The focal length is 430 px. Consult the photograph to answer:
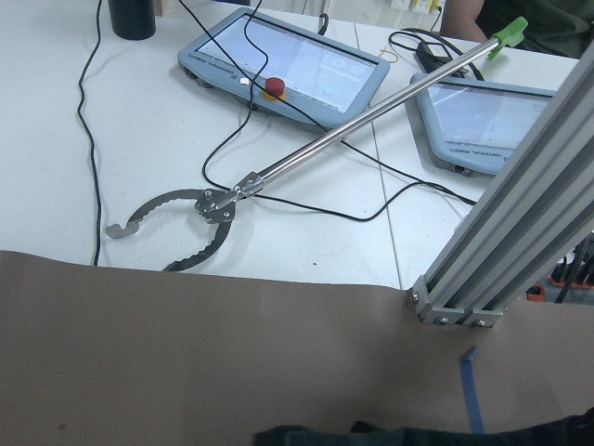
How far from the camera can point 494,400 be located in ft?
1.046

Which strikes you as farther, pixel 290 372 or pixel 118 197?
pixel 118 197

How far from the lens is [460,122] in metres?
0.677

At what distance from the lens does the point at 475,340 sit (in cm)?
34.7

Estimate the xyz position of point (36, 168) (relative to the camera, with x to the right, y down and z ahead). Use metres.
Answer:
(-0.318, -0.069, 0.525)

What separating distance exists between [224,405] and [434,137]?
49.9 cm

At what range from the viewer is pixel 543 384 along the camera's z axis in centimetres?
33.4

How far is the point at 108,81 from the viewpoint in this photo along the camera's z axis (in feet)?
2.124

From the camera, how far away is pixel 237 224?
0.519 metres

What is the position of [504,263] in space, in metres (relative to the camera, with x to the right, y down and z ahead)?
(0.136, 0.025, 0.285)

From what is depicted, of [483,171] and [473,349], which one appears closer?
[473,349]

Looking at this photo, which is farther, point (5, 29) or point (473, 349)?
point (5, 29)

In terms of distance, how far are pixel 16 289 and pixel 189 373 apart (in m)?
0.143

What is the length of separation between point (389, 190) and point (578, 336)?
0.960 ft

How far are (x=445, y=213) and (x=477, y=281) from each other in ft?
0.958

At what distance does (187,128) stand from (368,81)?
299 mm

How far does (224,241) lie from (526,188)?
1.042 feet

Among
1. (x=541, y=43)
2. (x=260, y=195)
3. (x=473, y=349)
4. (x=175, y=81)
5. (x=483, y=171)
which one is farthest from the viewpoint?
(x=541, y=43)

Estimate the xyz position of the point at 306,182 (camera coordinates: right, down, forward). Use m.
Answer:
(0.012, -0.058, 0.581)

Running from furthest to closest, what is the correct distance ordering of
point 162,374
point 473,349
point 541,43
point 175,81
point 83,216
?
1. point 541,43
2. point 175,81
3. point 83,216
4. point 473,349
5. point 162,374

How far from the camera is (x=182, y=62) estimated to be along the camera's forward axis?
0.659m

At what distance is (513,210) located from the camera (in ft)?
0.817

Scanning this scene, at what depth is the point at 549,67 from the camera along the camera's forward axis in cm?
89.4
